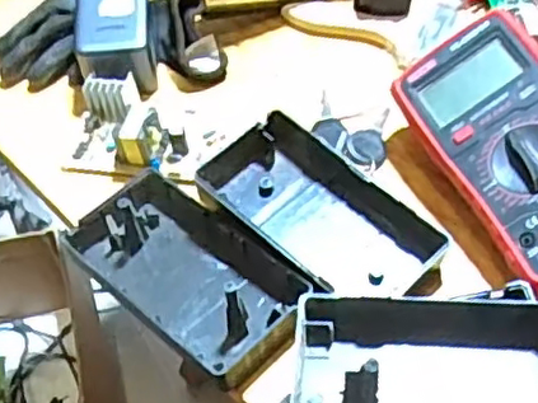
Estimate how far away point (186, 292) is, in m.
0.47
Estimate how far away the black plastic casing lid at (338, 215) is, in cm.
49.5
